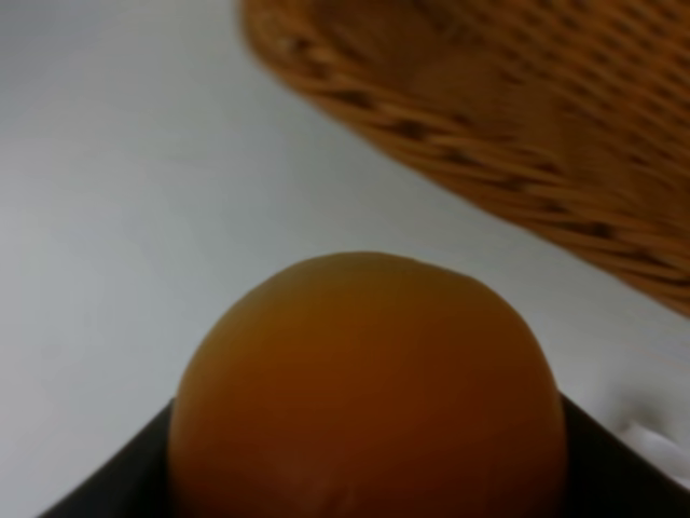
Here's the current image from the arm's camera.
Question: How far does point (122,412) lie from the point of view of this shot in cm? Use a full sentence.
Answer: Measured from the camera, point (122,412) is 22.4 cm away.

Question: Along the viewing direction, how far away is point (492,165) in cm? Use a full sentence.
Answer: Point (492,165) appears at a camera distance of 14.7 cm.

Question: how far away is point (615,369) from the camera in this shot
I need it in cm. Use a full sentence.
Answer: Point (615,369) has a depth from the camera of 23.4 cm.

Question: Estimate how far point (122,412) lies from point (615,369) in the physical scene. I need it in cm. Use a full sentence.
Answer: Taking depth into account, point (615,369) and point (122,412) are 17.3 cm apart.

